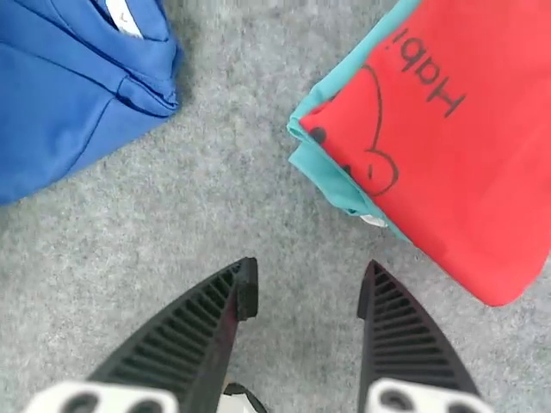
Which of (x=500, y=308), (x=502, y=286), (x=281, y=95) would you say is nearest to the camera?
(x=502, y=286)

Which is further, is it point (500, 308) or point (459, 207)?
point (500, 308)

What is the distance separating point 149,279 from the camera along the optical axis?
256 mm

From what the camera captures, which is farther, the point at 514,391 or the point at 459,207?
the point at 514,391

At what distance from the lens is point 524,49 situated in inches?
8.42

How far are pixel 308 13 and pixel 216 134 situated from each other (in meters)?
0.097

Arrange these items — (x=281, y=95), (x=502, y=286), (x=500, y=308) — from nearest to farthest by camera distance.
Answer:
(x=502, y=286) < (x=281, y=95) < (x=500, y=308)

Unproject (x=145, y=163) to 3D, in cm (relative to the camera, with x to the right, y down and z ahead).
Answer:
(-8.9, -2.8, 24.9)

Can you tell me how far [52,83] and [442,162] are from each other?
0.755 ft

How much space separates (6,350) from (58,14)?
8.42 inches

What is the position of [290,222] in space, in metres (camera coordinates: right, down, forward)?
(0.004, 0.010, 0.261)

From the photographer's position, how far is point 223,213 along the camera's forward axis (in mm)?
256

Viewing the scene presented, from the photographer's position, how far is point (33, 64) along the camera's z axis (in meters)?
0.229

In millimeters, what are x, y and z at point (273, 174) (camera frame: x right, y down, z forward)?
(-7, -22, 257)

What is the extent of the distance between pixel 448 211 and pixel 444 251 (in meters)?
0.022

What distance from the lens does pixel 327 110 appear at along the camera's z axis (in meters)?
0.203

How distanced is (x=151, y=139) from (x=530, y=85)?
224 mm

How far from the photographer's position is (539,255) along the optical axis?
206 millimetres

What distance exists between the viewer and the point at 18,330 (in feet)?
0.825

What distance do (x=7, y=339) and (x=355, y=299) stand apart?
9.12 inches

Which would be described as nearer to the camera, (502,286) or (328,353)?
(502,286)

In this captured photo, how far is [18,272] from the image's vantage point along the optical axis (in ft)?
0.815

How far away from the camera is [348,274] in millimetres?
267
